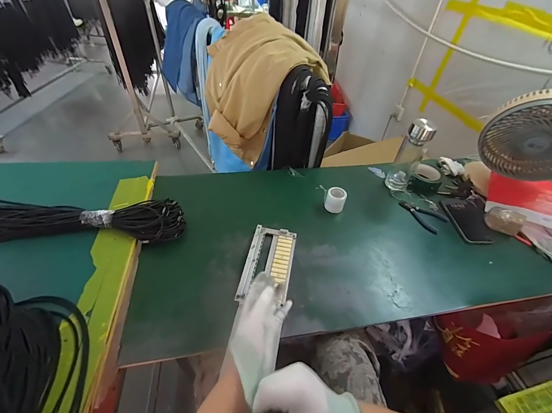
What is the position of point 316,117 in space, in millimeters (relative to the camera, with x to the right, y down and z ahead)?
(115, -250, 757)

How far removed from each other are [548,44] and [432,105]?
1.724 feet

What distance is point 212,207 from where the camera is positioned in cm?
69.9

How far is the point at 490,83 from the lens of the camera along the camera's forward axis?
1.17 m

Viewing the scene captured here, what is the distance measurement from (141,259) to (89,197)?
16.27 inches

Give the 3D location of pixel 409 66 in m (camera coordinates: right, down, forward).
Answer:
(0.815, -0.856, 1.636)

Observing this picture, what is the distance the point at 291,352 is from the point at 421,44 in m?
1.67

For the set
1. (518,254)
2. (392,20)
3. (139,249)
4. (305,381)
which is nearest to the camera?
(305,381)

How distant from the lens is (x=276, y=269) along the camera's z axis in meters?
0.59

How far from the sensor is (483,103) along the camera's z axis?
1.28m

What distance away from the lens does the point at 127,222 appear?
1.999 ft

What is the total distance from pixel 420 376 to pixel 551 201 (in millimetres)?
846

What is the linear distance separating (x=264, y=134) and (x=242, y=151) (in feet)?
0.40

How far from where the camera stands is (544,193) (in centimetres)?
71.2

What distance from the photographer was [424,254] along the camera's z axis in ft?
2.16

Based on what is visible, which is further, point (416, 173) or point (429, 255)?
point (416, 173)

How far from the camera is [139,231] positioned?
1.993 feet

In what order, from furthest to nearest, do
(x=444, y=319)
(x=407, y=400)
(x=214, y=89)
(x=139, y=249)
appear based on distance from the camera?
(x=407, y=400)
(x=214, y=89)
(x=444, y=319)
(x=139, y=249)

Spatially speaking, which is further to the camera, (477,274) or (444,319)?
(444,319)

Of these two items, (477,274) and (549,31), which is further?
(549,31)

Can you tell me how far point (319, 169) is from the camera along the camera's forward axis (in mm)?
855

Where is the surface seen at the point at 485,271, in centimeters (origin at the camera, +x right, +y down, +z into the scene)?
(49.5, 15.3, 63.2)

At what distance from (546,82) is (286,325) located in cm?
118.4
